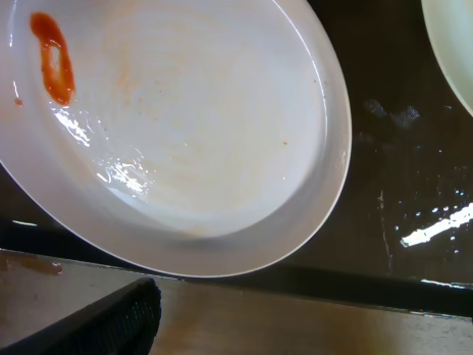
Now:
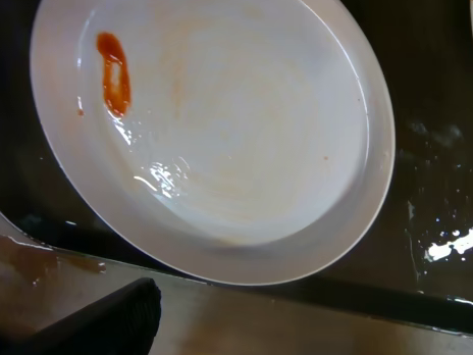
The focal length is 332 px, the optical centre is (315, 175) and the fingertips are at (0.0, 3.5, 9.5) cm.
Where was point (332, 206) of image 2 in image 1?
[294, 192]
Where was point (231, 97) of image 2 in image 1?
[183, 82]
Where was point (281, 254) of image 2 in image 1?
[245, 244]
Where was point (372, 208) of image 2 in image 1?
[333, 192]
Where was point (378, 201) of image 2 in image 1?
[338, 185]
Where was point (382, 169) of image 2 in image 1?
[341, 152]
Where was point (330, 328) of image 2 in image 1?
[302, 317]
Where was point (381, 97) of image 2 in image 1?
[336, 77]
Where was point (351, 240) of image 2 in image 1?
[314, 226]
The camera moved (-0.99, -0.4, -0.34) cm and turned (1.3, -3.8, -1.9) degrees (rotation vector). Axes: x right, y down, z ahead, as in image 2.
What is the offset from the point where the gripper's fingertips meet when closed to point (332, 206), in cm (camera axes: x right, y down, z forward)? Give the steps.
Match in image 1: (294, 192)
Lens distortion: small
Corrected for the turn = (294, 192) rotated by (-1.3, 3.8, 1.9) degrees = (315, 199)
Parallax in x = 315 - 332 = -17 px
Pixels from centre = 315 - 315 = 0 px
Depth = (focal length * move right - pixels from centre * move ahead) / parallax = (332 * (-0.99) - 0 * (-0.34)) / (-17) = (-328.68 - 0) / (-17) = -328.68 / (-17) = 19.3 cm
Right of the camera = (x - centre x) * depth / focal length = (332 - 315) * 19.3 / 332 = 1.0 cm
Down from the camera = (y - centre y) * depth / focal length = (206 - 175) * 19.3 / 332 = 1.8 cm
From the fingertips = (right, down, depth) - fingertips = (1.0, 1.8, 19.3) - (0.0, 3.5, 9.5) = (1.0, -1.7, 9.8) cm
Would the fingertips close on that exact spot? no
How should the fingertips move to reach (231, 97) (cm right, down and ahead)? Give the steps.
Match in image 1: (183, 82)
Lens distortion: small
Corrected for the turn = (183, 82) rotated by (-1.3, 3.8, 1.9) degrees = (211, 88)
Parallax in x = 211 - 231 = -20 px
Pixels from centre = 211 - 315 = -104 px
Depth = (focal length * move right - pixels from centre * move ahead) / parallax = (332 * (-0.99) - (-104) * (-0.34)) / (-20) = (-328.68 - 35.36) / (-20) = -364.04 / (-20) = 18.2 cm
Right of the camera = (x - centre x) * depth / focal length = (231 - 315) * 18.2 / 332 = -4.6 cm
Down from the camera = (y - centre y) * depth / focal length = (97 - 175) * 18.2 / 332 = -4.3 cm
From the fingertips = (right, down, depth) - fingertips = (-4.6, -4.3, 18.2) - (0.0, 3.5, 9.5) = (-4.6, -7.8, 8.7) cm
Would the fingertips close on that exact spot? no
